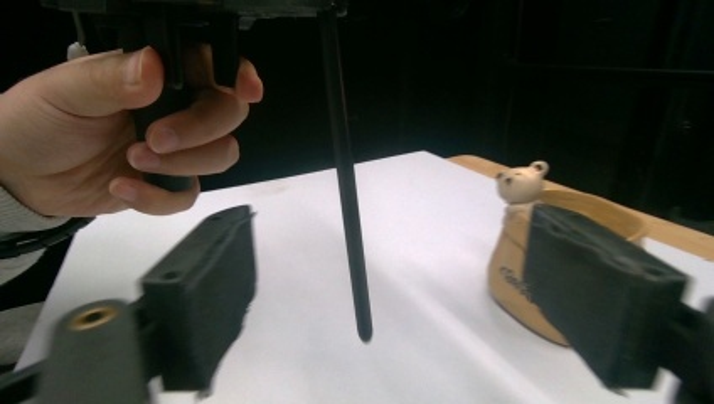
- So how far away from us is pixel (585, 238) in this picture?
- about 7.9 centimetres
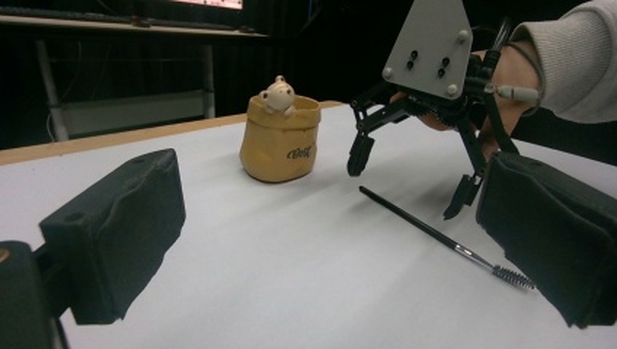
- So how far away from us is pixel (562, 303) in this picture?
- about 6.5 centimetres
